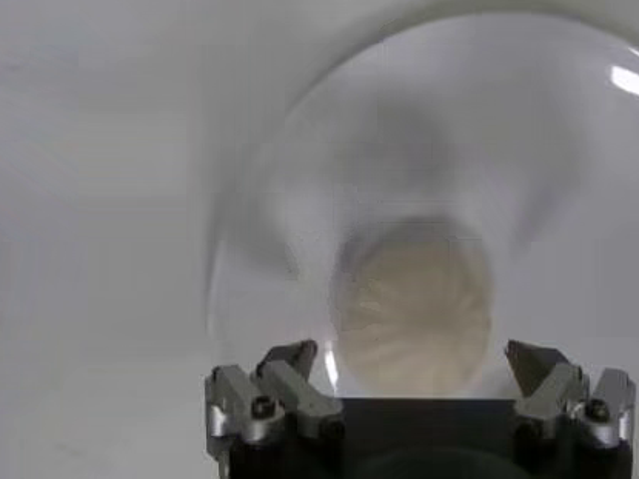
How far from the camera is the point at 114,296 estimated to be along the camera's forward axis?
0.914 feet

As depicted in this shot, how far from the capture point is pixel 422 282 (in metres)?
0.25

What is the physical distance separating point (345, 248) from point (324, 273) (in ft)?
0.06

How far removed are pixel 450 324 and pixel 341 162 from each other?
100 millimetres

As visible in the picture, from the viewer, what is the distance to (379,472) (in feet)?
0.43

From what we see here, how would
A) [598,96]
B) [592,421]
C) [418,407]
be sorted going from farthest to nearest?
[598,96] > [418,407] > [592,421]

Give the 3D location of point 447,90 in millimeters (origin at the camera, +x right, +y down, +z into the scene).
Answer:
(68, -79, 264)

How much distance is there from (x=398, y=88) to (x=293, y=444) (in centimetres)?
18.5

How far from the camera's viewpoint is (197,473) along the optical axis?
280 mm

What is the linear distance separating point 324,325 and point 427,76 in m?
0.14

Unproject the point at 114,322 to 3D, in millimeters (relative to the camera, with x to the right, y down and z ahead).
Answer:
(-104, 43, 279)

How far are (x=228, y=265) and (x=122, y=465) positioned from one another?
12.0cm

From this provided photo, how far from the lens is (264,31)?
0.28 metres

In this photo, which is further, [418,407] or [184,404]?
[184,404]

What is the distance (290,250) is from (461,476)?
0.16 metres

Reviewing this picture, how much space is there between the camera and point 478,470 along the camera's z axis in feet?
0.42

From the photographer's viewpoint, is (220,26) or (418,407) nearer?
(418,407)

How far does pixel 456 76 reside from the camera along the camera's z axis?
0.861 feet

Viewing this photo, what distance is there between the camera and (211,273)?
0.28m

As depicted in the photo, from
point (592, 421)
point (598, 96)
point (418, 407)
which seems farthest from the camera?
point (598, 96)

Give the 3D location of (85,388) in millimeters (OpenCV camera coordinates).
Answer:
(-118, 76, 280)

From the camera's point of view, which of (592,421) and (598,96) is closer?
(592,421)

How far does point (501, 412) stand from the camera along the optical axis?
156 mm
